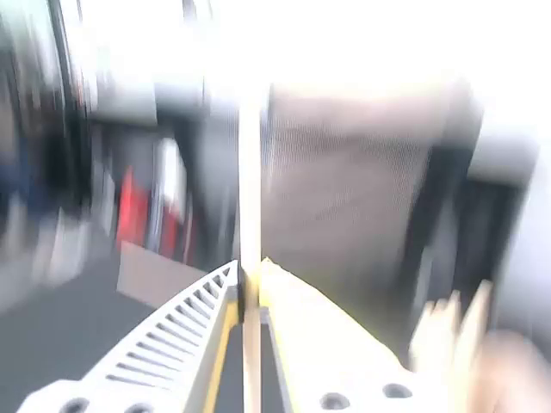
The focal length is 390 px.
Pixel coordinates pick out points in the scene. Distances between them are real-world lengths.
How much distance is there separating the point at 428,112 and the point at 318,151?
146mm

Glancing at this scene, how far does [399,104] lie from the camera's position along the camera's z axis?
482mm

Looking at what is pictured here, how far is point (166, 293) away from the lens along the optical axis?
1.735 feet

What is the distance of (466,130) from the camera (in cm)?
47.1

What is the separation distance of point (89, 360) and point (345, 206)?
0.369m

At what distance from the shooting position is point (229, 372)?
419 mm

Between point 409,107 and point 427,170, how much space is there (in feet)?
0.280

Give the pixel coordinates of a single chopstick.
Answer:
[250, 171]

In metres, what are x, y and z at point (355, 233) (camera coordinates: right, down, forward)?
(0.130, 0.046, 0.565)

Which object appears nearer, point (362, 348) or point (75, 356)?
point (362, 348)

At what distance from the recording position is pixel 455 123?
1.550 feet

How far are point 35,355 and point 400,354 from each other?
16.01 inches

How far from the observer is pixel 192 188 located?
0.682 meters

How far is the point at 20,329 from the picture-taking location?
45.1cm

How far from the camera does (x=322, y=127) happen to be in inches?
20.70

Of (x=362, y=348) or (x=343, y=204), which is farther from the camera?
(x=343, y=204)

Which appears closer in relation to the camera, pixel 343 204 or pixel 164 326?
pixel 164 326

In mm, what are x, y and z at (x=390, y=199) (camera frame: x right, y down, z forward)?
(168, -3, 529)
